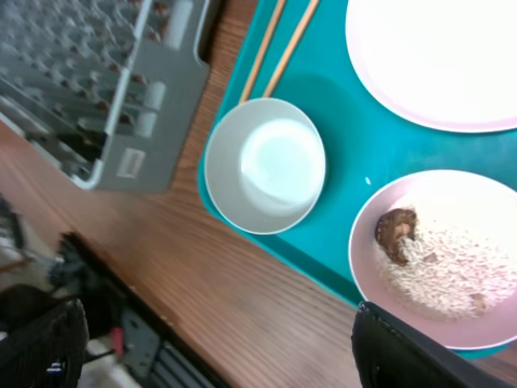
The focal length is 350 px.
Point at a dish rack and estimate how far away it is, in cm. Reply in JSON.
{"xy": [87, 70], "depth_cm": 50.0}
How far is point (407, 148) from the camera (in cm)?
28.3
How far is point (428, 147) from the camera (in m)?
0.274
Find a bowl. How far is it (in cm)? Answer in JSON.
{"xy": [265, 160], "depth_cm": 35.2}
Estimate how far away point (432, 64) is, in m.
0.267
